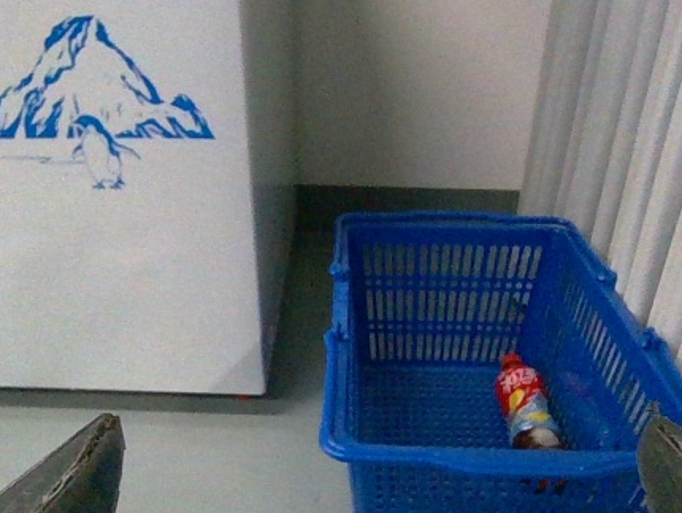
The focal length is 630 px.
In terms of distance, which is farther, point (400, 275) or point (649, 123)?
point (400, 275)

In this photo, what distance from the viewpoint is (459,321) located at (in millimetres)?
971

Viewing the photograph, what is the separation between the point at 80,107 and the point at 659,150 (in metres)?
0.61

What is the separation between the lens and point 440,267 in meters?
0.93

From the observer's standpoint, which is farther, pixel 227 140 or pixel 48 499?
pixel 227 140

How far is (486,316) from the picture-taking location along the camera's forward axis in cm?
96.8

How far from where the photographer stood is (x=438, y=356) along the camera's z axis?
994 millimetres

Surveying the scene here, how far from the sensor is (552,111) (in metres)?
1.03

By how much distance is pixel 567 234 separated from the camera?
86.7 cm

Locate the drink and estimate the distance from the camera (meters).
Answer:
[525,407], 0.840 meters

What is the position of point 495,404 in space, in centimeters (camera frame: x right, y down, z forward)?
(22.8, 21.9, 92.6)

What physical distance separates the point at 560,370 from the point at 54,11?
736 millimetres

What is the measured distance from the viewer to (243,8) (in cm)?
65.7

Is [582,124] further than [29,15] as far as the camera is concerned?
Yes

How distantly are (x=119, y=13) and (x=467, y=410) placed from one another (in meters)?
0.68

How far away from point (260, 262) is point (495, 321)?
0.38 metres

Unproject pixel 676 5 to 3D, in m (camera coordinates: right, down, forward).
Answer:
(0.319, -0.238, 0.622)

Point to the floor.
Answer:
(135,451)

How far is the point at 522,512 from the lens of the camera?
60.4 centimetres
